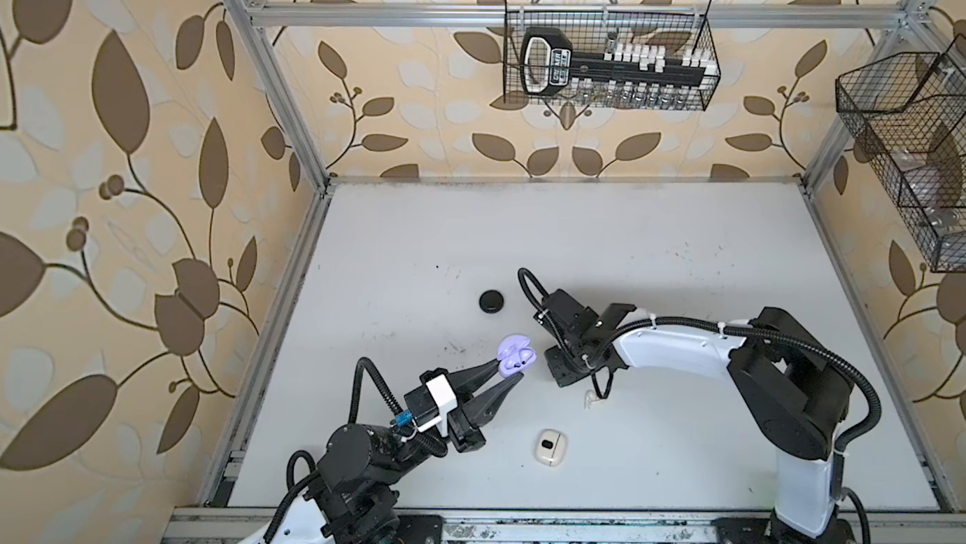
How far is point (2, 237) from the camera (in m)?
0.534
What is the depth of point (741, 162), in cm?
122.3
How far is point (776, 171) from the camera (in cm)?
123.9
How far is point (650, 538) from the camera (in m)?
0.759
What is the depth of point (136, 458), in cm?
71.0
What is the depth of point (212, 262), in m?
0.869
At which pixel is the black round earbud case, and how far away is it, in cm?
(491, 301), 101.0 cm
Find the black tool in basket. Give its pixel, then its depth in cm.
(548, 65), 85.3 cm
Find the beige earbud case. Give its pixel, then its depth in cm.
(550, 448), 81.9 cm
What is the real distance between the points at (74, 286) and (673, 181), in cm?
110.2
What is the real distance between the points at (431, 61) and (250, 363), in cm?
67.9
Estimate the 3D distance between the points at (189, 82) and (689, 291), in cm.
95.6
